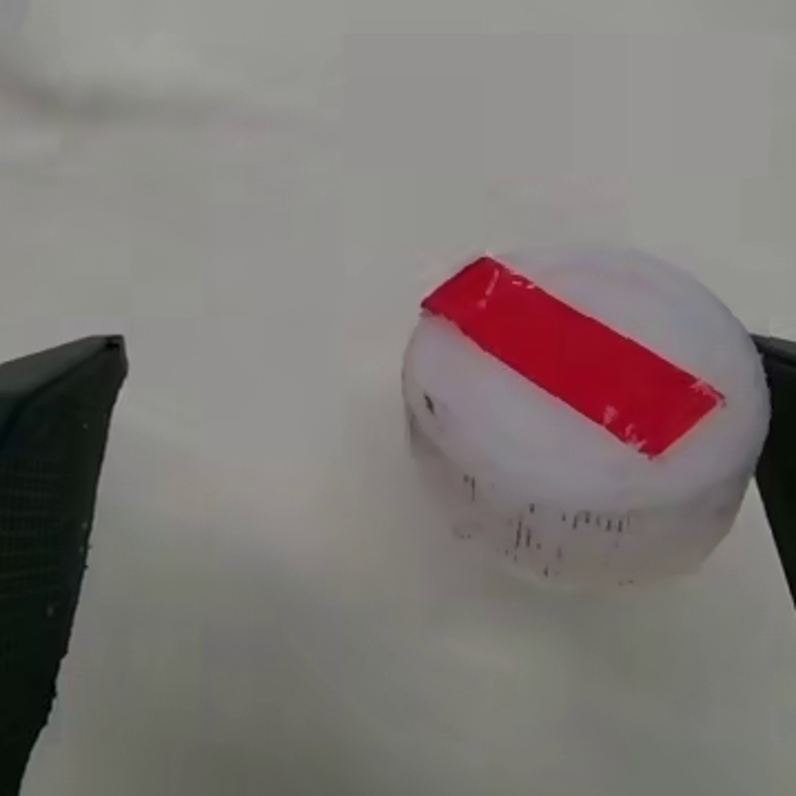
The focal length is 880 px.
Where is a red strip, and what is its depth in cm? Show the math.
Pixel: (562, 349)
Opposite edges: (452, 280), (691, 429)
Size in pixels = sqrt((691 - 452)^2 + (429 - 280)^2) = 282 px
Real size: about 2.8 cm
Depth = focal length * real size / size in pixels = 880 * 2.8 / 282 = 8.7 cm
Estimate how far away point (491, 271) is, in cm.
9.3
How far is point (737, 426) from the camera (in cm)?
8.0
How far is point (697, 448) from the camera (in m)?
0.078
